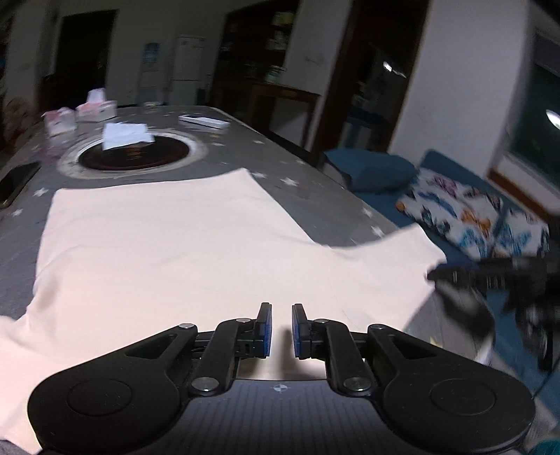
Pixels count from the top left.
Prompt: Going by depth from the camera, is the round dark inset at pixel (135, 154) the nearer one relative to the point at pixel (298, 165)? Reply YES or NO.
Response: YES

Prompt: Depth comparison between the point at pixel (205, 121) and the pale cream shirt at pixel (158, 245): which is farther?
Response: The point at pixel (205, 121)

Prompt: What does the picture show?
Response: A pale garment lies across a dark tabletop while a gripper at the right holds one edge of it.

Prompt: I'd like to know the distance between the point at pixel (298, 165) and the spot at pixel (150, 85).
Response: Around 454.3cm

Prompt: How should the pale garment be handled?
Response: Pinch it gently by an edge and lift slowly so it doesn't bunch up.

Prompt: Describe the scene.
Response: A pale cream garment is spread out on a dark table, with black gripper fingers in the foreground and another dark gripper holding its edge at the right. Behind it on the table are a round dark inset and a few small pale items. A blue seat with patterned cushions and dark doorways are visible in the background.

